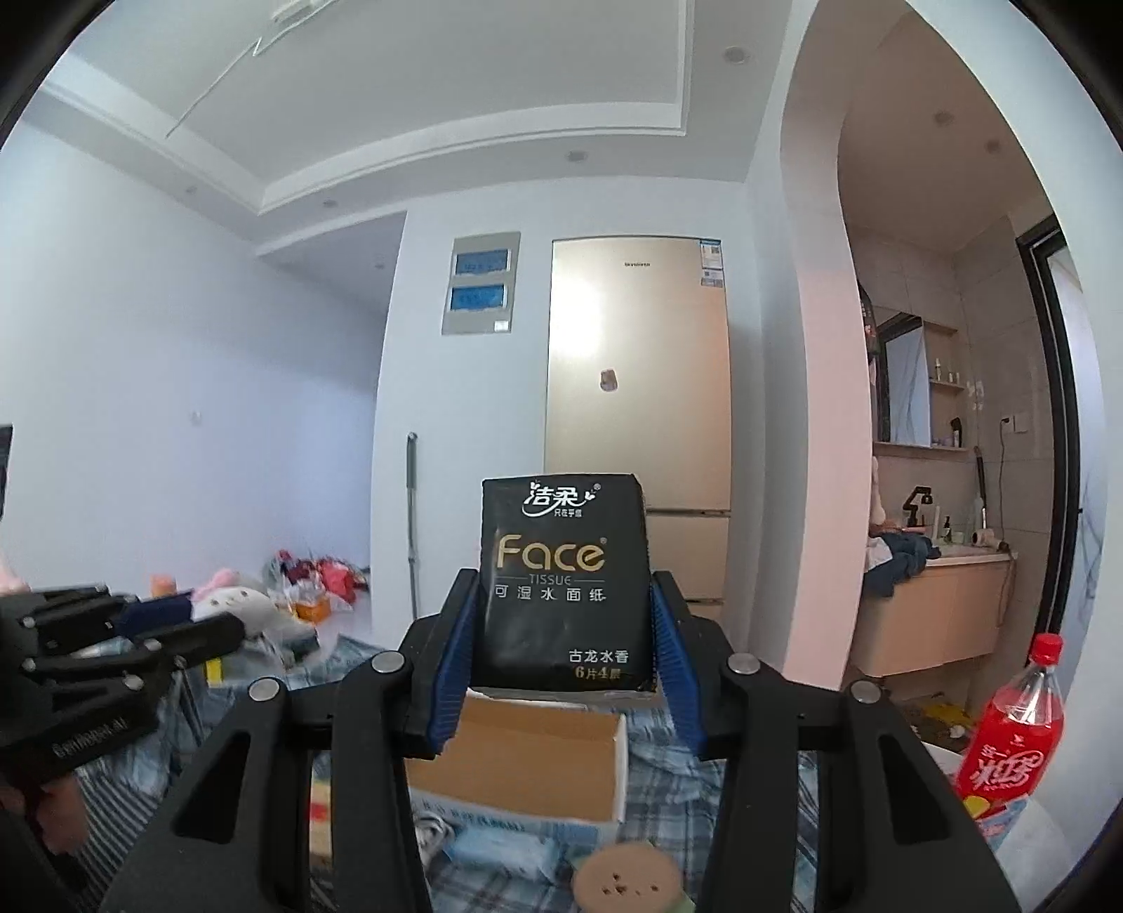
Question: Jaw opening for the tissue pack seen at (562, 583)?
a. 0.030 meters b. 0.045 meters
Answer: b

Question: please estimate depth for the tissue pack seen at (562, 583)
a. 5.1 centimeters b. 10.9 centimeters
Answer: b

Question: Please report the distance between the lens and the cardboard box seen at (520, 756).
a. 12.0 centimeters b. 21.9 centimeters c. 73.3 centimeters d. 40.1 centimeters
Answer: d

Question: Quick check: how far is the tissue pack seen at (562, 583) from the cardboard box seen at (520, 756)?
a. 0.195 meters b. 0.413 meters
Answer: b

